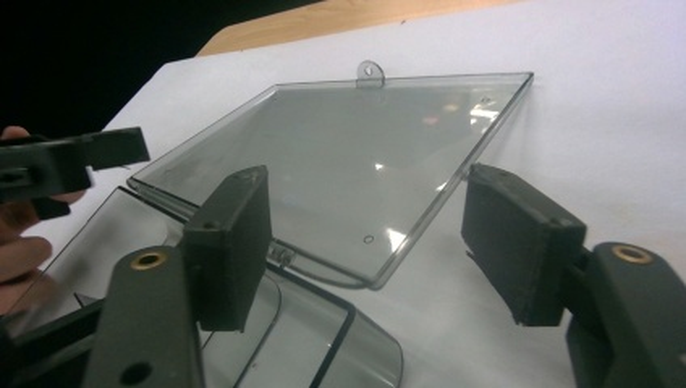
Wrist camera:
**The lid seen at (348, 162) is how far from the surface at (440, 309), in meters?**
I'd say 0.080 meters.

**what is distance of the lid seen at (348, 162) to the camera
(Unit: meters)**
I'd estimate 0.168 meters.

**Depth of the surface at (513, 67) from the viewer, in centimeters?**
Maybe 16.7 centimeters.

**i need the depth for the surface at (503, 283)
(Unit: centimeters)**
Approximately 7.4 centimeters.

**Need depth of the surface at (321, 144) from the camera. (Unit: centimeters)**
19.1 centimeters from the camera.

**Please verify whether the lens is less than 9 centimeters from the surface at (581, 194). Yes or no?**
no

